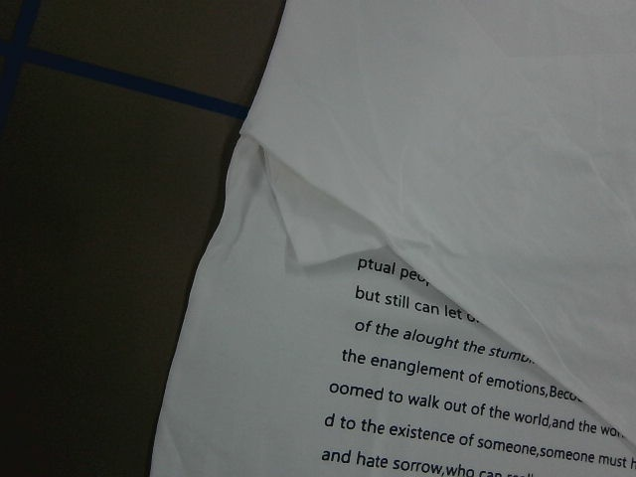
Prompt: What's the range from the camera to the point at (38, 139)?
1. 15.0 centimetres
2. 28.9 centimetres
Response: 2

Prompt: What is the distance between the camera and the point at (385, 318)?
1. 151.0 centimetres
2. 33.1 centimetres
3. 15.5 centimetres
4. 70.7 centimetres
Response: 2

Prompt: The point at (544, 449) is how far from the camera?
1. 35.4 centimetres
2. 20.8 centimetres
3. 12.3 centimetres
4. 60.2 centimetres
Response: 1

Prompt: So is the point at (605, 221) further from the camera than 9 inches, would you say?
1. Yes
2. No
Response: 1

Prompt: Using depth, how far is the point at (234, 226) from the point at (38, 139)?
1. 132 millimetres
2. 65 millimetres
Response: 1

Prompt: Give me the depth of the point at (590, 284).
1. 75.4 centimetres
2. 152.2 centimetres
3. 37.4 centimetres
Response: 3

